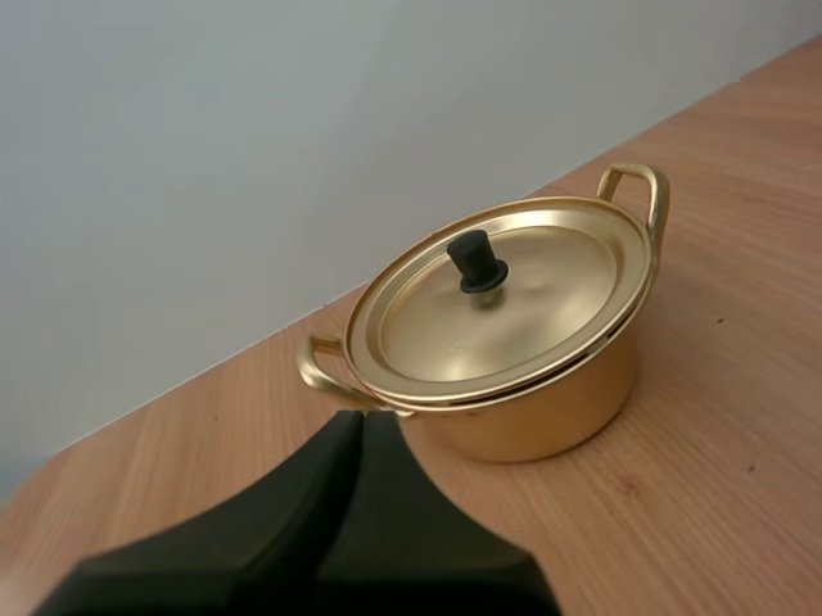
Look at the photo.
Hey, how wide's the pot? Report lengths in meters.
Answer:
0.154
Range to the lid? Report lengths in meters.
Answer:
0.252
